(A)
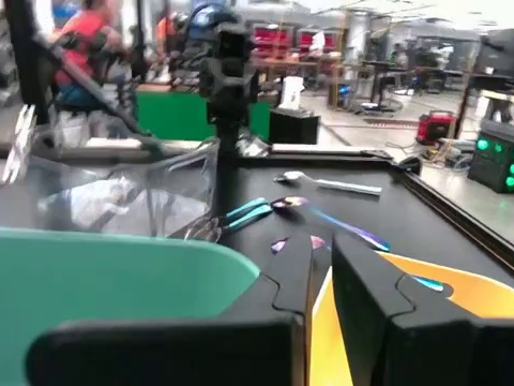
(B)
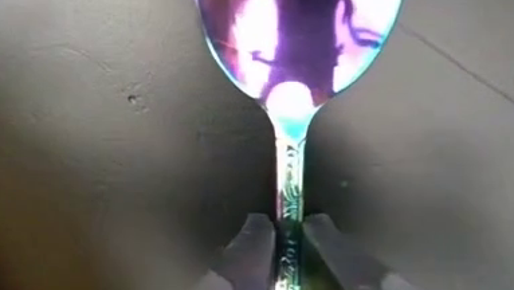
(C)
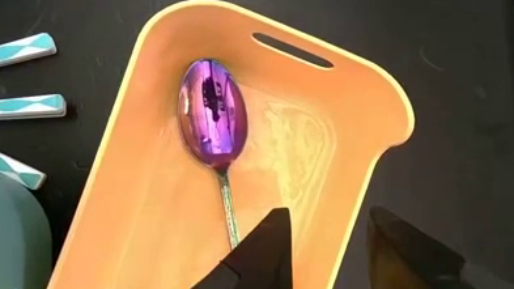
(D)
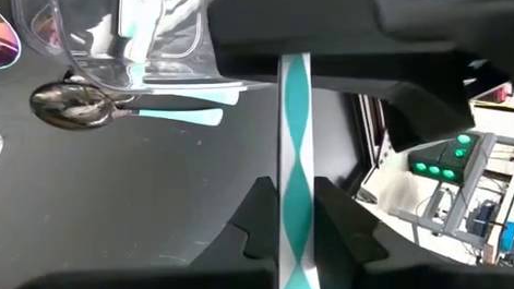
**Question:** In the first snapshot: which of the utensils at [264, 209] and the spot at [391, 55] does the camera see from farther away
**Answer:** the spot at [391, 55]

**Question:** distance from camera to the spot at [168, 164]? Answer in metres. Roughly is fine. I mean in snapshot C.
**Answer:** 0.3 m

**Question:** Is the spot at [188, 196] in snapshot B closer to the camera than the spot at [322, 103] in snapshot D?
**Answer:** yes

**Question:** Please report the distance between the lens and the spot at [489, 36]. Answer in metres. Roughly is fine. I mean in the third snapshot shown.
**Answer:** 0.3 m

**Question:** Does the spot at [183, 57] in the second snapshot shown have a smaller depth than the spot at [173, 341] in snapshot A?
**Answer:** no

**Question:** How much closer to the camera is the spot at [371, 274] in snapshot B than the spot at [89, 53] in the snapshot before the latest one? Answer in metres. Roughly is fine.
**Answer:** 0.2 m

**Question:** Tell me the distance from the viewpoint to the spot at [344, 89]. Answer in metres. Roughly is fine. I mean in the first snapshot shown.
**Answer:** 4.7 m

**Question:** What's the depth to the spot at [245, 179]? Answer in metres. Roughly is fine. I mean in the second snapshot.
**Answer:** 0.1 m

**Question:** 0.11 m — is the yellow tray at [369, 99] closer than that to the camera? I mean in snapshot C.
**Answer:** no

